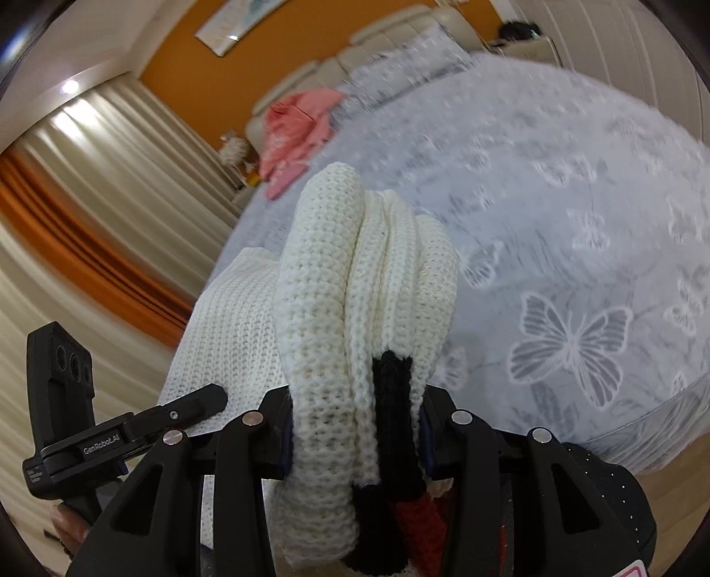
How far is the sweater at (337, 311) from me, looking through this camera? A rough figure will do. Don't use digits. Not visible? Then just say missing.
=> One hundred four millimetres
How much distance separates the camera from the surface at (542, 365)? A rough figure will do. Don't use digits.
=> Two hundred thirty-two millimetres
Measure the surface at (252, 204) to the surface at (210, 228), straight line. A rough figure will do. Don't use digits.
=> Seven hundred two millimetres
